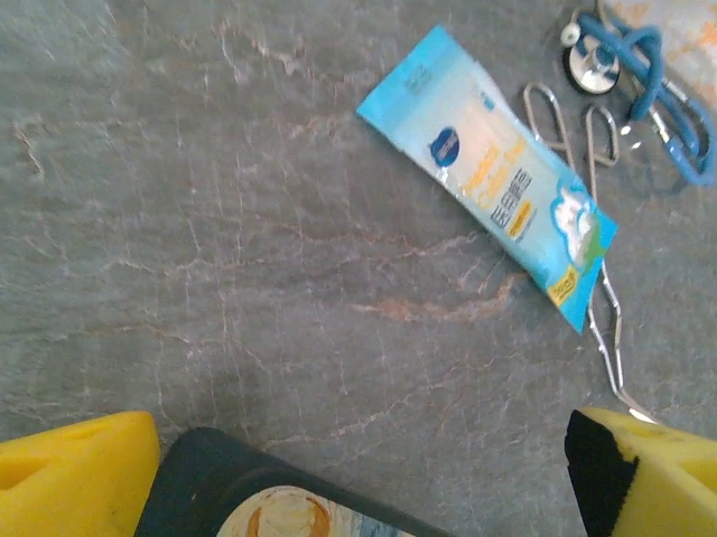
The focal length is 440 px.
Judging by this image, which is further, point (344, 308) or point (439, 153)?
point (439, 153)

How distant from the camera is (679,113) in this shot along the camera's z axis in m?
0.358

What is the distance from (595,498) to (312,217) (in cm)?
14.6

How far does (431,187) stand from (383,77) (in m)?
0.062

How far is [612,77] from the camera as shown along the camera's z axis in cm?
32.1

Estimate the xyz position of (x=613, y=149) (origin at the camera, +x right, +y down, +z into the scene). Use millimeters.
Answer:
(195, -90, 327)

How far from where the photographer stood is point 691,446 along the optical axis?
7.1 cm

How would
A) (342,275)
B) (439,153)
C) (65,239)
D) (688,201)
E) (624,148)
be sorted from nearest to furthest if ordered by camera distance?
1. (65,239)
2. (342,275)
3. (439,153)
4. (624,148)
5. (688,201)

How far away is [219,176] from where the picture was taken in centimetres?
17.7

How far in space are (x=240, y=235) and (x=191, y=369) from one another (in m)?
0.055

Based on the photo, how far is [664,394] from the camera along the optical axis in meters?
0.314

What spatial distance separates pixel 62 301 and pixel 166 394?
0.152ft

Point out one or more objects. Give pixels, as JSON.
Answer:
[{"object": "box", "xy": [280, 503]}, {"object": "bent wire ring", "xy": [605, 313]}]

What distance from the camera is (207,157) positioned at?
0.578 ft

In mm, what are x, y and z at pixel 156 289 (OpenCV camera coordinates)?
(-71, 7, 159)

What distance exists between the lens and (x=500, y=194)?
0.238 meters

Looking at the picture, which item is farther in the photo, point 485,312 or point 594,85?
point 594,85

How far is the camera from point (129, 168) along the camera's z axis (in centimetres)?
16.1
